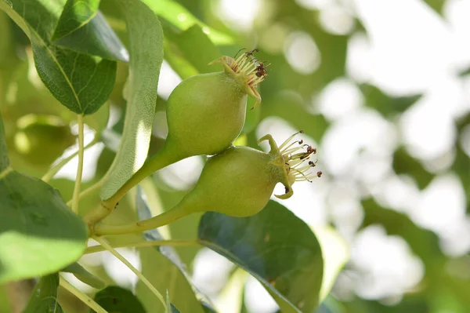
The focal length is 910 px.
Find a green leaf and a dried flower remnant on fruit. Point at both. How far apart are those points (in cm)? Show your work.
Green leaf: pixel (93, 38), depth: about 21.0 cm
Dried flower remnant on fruit: pixel (293, 161), depth: about 21.0 cm
Offset in the image plane: about 5.4 cm
Depth offset = 21.0 - 21.0 = 0.0 cm
Total distance = sqrt(offset in the image plane^2 + depth offset^2) = sqrt(5.4^2 + 0.0^2) = 5.4 cm
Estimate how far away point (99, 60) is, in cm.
21.9
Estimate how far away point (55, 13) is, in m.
0.209
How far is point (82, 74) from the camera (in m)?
0.214
